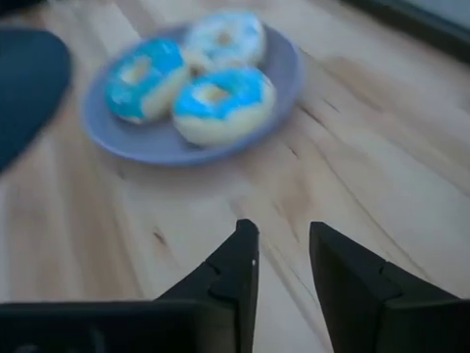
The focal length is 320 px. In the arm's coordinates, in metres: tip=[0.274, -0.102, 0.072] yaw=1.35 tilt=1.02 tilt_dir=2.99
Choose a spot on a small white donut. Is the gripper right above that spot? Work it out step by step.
Small white donut: at (225, 38)
Spot straight below the gripper: (289, 308)
Offset right in the image ≈ -0.042 m
Offset up in the image ≈ 0.229 m
Image right, in the arm's axes = (cos(yaw), sin(yaw)) = (cos(1.35), sin(1.35)) = (0.219, 0.976)
Image up, in the arm's axes = (-sin(yaw), cos(yaw)) = (-0.976, 0.219)
Move = offset right · image right + offset up · image up = -0.042 · (0.219, 0.976) + 0.229 · (-0.976, 0.219) = (-0.233, 0.009) m
Target = tip + move = (0.274, -0.102) + (-0.233, 0.009) = (0.041, -0.093) m
Distance to move = √((-0.233)² + 0.009²) = 0.233 m
Lined up (within 0.02 m)? 0.233 ≥ 0.02, so no
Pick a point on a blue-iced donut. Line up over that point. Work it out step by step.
Blue-iced donut: at (225, 103)
Spot straight below the gripper: (289, 308)
Offset right in the image ≈ -0.036 m
Offset up in the image ≈ 0.130 m
Image right, in the arm's axes = (cos(yaw), sin(yaw)) = (cos(1.35), sin(1.35)) = (0.219, 0.976)
Image up, in the arm's axes = (-sin(yaw), cos(yaw)) = (-0.976, 0.219)
Move = offset right · image right + offset up · image up = -0.036 · (0.219, 0.976) + 0.130 · (-0.976, 0.219) = (-0.135, -0.007) m
Target = tip + move = (0.274, -0.102) + (-0.135, -0.007) = (0.139, -0.109) m
Distance to move = √((-0.135)² + (-0.007)²) = 0.135 m
Lined up to begin with (within 0.02 m)? 0.135 ≥ 0.02, so no
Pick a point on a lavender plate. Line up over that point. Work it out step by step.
Lavender plate: at (151, 143)
Spot straight below the gripper: (289, 308)
Offset right in the image ≈ -0.106 m
Offset up in the image ≈ 0.133 m
Image right, in the arm's axes = (cos(yaw), sin(yaw)) = (cos(1.35), sin(1.35)) = (0.219, 0.976)
Image up, in the arm's axes = (-sin(yaw), cos(yaw)) = (-0.976, 0.219)
Move = offset right · image right + offset up · image up = -0.106 · (0.219, 0.976) + 0.133 · (-0.976, 0.219) = (-0.153, -0.074) m
Target = tip + move = (0.274, -0.102) + (-0.153, -0.074) = (0.121, -0.176) m
Distance to move = √((-0.153)² + (-0.074)²) = 0.170 m
Lined up to begin with (within 0.02 m)? 0.170 ≥ 0.02, so no
